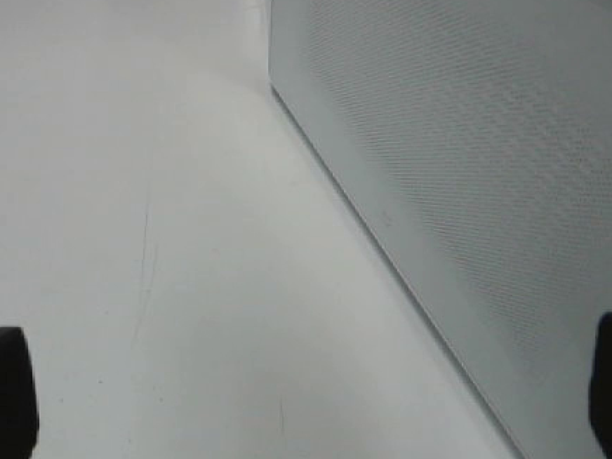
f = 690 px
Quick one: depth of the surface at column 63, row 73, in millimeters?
558 millimeters
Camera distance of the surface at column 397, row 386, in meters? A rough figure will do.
0.42 meters
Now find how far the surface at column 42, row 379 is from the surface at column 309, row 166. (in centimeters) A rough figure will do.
23 centimeters
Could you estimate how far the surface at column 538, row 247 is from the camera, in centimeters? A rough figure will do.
32 centimeters
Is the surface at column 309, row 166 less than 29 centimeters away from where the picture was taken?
No
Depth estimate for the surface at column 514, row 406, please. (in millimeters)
391 millimeters
